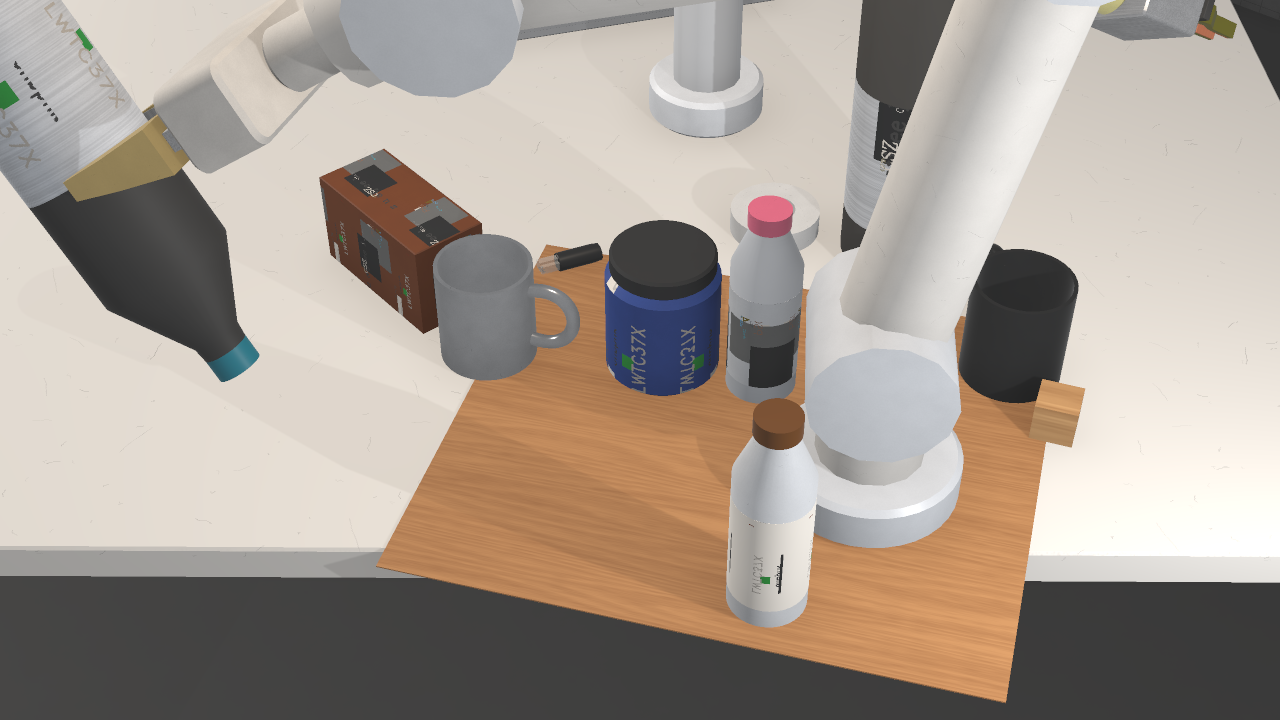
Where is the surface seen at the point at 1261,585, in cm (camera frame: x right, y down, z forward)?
(82.7, 30.0, 232.4)

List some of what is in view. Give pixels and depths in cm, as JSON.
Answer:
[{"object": "box", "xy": [392, 231], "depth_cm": 127.4}]

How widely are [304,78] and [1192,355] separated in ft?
2.247

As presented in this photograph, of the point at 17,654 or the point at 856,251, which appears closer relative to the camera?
the point at 856,251

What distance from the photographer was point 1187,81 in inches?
61.68

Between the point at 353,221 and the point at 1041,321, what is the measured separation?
0.510 meters

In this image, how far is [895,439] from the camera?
1.084 meters

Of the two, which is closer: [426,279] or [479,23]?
[479,23]

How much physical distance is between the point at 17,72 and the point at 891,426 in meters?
0.555

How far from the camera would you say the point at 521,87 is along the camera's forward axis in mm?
1561

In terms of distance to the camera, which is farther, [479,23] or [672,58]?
[672,58]

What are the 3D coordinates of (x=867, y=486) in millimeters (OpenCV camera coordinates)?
(147, 82, 1132)

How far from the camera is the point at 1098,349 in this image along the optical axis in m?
1.290

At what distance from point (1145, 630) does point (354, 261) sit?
1341 mm

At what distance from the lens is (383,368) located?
127.5 cm

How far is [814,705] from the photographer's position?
7.138 feet

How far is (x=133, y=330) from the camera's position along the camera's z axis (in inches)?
51.47

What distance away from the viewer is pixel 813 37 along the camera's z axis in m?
1.625
